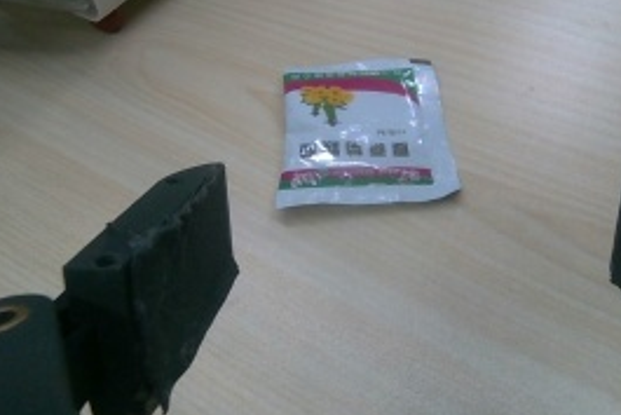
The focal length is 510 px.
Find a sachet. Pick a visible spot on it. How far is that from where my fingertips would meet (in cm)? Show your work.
Where the fingertips would meet: pixel (414, 184), depth ≈ 11.2 cm
Sachet: pixel (366, 132), depth ≈ 20.5 cm
Ahead = object depth - fingertip depth = 20.5 - 11.2 = 9.3 cm
Right of the fingertips ≈ -1.2 cm
Down from the fingertips ≈ -1.5 cm
Total distance = √(ahead² + right² + down²) = √(9.3² + (-1.2)² + (-1.5)²) = 9.5 cm
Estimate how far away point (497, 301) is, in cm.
16.6
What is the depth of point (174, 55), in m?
0.255
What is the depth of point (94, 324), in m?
0.064
